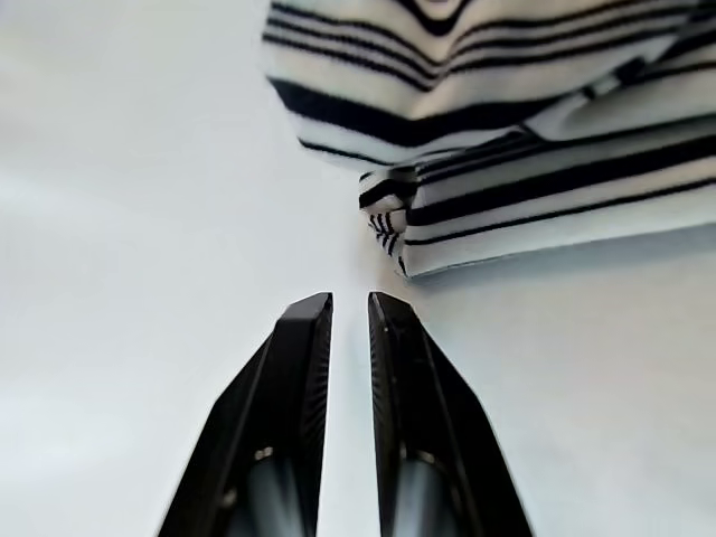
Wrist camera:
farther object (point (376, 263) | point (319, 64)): point (376, 263)
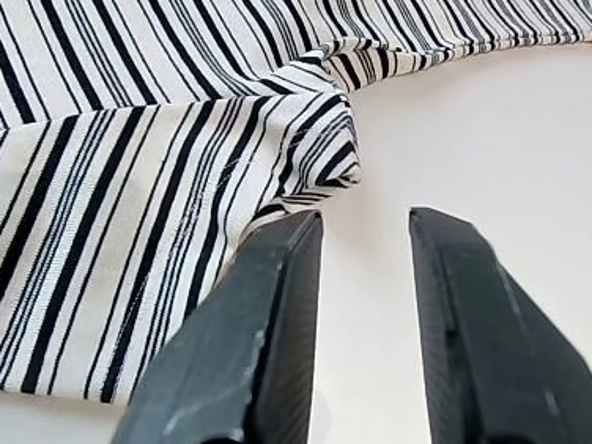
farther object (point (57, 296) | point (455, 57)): point (455, 57)
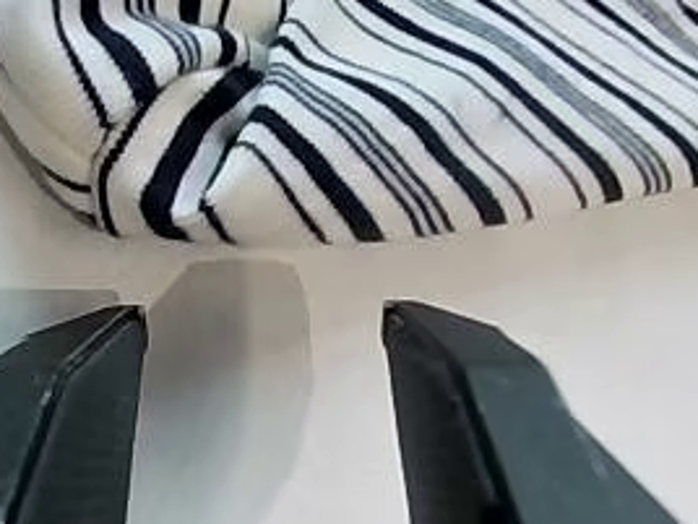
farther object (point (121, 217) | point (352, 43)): point (352, 43)
